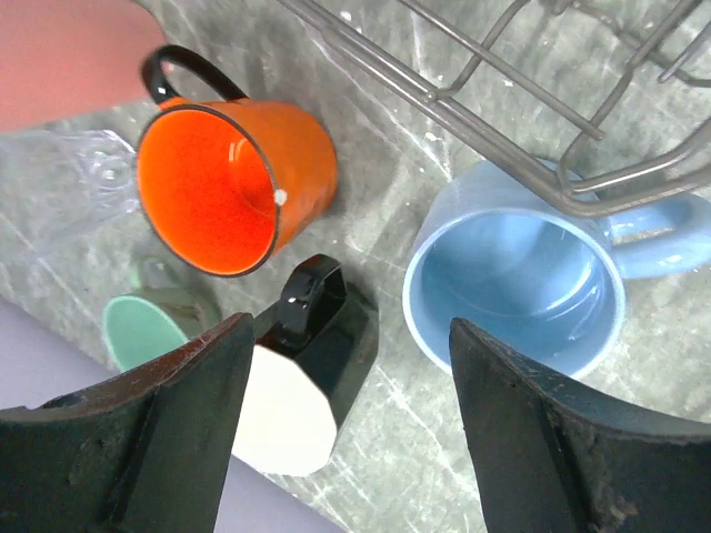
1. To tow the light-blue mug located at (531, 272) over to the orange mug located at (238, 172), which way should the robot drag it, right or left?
Left.
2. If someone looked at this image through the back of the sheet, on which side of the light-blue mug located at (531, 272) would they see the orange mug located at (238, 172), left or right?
Right.
